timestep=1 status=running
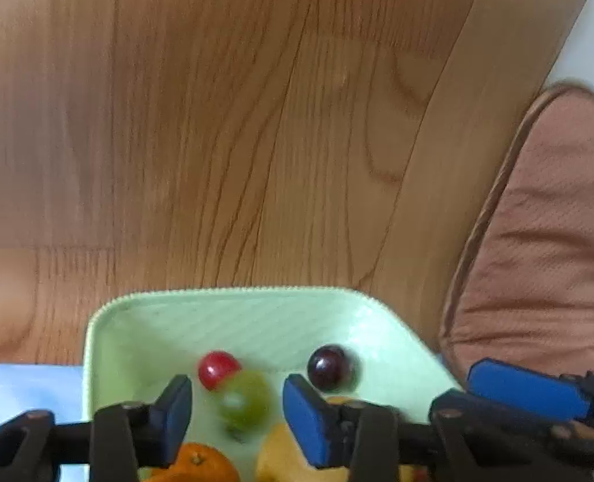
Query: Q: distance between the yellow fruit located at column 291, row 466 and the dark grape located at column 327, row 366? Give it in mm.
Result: 101 millimetres
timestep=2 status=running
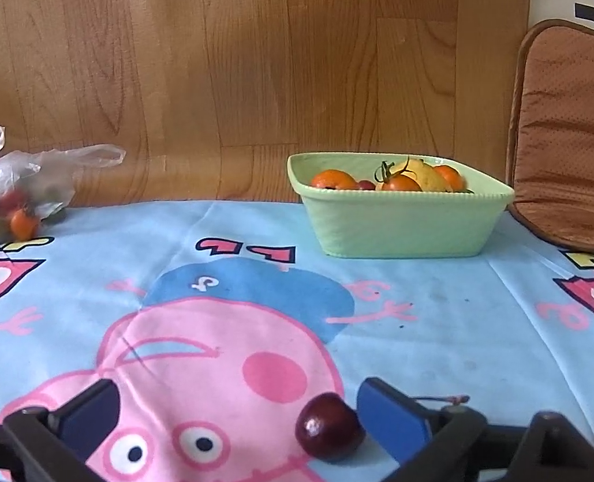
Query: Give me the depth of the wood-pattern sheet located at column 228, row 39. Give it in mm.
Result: 422 millimetres
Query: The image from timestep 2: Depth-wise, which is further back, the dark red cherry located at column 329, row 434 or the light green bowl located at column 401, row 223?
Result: The light green bowl
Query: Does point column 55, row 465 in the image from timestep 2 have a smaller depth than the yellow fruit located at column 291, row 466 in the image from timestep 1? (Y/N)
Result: Y
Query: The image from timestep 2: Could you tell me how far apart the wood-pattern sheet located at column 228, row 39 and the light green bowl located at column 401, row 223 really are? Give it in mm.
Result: 280 millimetres
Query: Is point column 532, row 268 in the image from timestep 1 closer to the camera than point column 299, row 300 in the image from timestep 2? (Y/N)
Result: N
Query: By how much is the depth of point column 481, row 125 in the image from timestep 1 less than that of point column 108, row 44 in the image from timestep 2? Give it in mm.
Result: 168 millimetres
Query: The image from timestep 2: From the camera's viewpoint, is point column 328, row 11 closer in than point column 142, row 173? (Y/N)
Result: Y
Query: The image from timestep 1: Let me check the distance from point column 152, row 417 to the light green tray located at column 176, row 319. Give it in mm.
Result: 127 millimetres
